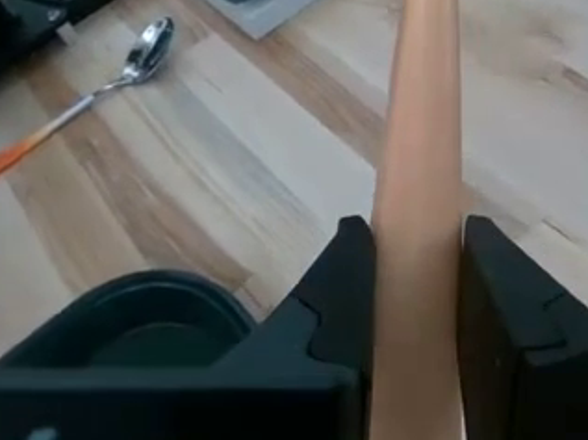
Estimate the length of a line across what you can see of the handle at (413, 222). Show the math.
Actual span: about 1.6 cm
Edges: (371, 222), (460, 223)
Apparent span = sqrt((460 - 371)^2 + (223 - 222)^2) = 89 px
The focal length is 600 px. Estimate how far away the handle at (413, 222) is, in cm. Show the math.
Distance = focal length * actual span / apparent span = 600 * 1.6 / 89 = 10.8 cm
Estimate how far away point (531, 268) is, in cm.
8.2
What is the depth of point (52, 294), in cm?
34.6
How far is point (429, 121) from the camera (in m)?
0.109
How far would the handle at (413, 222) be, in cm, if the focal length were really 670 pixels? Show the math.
Distance = focal length * actual span / apparent span = 670 * 1.6 / 89 = 12.0 cm
